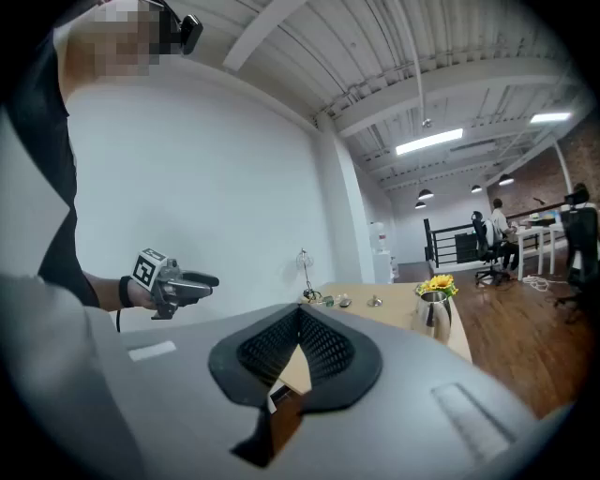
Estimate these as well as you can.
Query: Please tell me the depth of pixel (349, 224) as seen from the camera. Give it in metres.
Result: 1.513 metres.
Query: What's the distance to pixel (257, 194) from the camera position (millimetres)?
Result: 927 millimetres.
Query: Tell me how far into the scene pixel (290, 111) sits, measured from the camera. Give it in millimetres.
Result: 1225 millimetres.
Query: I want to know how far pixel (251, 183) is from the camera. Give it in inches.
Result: 35.4 inches.
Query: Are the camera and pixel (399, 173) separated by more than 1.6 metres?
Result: Yes.
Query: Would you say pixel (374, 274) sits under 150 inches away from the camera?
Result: Yes.
